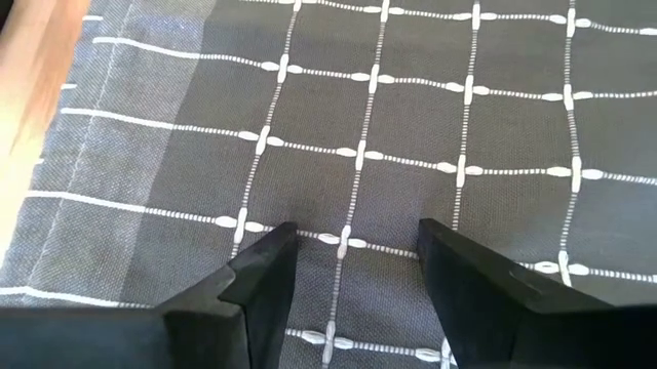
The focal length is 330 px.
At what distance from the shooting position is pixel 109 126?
0.116 m

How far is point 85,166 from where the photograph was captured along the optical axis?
112 millimetres

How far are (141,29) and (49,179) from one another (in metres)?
0.063

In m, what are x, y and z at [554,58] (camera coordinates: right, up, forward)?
(0.084, 0.046, 0.121)

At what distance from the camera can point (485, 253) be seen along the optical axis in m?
0.080

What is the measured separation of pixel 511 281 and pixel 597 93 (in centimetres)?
8.9

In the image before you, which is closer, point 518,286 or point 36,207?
point 518,286

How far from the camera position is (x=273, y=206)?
0.112 meters

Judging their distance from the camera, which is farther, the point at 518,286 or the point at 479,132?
the point at 479,132

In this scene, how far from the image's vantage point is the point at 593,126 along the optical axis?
0.364 ft

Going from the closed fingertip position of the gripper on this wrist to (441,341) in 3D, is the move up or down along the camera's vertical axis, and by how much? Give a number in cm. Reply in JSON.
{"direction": "down", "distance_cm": 2.9}

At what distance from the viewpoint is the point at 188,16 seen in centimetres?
12.5

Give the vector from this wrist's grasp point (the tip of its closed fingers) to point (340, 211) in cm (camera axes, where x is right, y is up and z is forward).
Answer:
(-0.6, 1.0, 0.2)

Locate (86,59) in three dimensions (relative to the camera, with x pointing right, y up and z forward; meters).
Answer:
(-0.089, 0.047, 0.123)

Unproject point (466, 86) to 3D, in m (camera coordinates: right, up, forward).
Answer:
(0.051, 0.036, 0.120)

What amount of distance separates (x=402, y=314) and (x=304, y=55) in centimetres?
9.5

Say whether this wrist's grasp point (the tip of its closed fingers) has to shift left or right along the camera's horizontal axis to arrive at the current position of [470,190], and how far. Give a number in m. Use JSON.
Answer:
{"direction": "right", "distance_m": 0.037}

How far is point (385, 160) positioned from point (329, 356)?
0.213ft

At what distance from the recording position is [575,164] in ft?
0.354

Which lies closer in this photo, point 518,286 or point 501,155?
point 518,286

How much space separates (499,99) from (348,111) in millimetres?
54

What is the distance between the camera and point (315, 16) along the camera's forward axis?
12.3 cm

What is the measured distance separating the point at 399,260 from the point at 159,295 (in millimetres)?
77

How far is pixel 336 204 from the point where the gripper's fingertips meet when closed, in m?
0.014

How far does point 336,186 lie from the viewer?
11.3 cm
